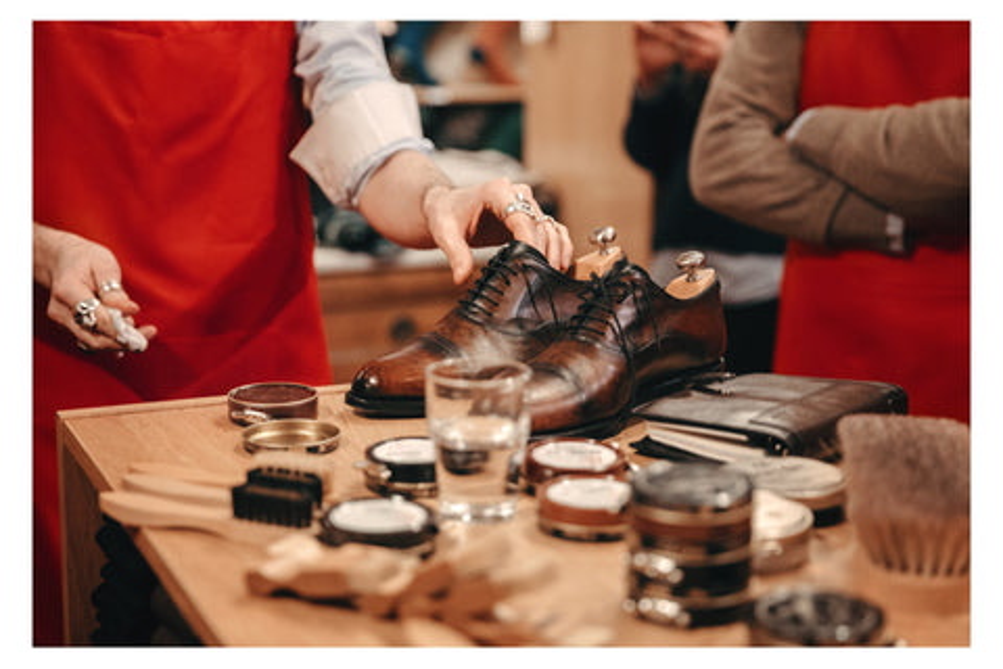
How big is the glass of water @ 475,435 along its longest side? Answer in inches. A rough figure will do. 4 inches
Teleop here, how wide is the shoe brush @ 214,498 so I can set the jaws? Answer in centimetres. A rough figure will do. 4 centimetres
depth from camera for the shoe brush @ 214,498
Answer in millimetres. 1057 millimetres
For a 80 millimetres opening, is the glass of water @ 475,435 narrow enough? yes
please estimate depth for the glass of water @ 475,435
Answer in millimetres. 1042 millimetres
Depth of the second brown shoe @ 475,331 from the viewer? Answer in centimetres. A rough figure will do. 126 centimetres
